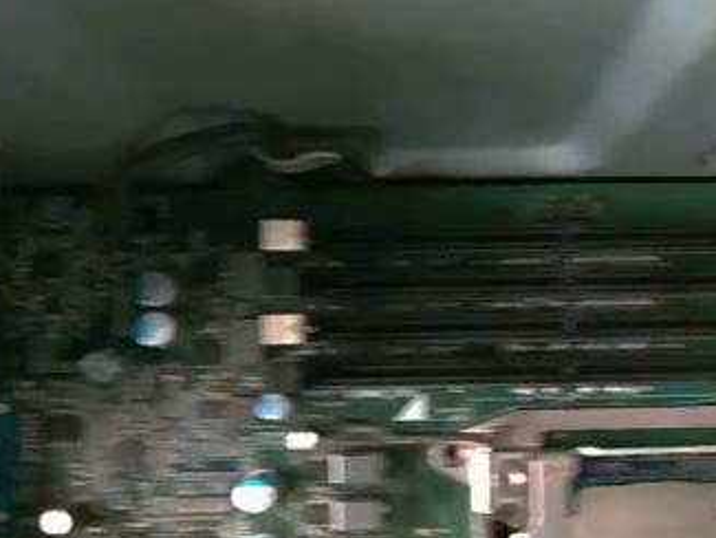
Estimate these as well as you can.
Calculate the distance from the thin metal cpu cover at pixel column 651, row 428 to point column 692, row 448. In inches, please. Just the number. 0.4
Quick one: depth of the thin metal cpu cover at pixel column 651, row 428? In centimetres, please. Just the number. 19.5
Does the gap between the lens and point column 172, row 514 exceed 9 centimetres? Yep.
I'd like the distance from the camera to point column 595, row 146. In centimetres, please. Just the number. 17.9
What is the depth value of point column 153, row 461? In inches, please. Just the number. 8.3
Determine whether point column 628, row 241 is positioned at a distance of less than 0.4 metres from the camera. Yep.
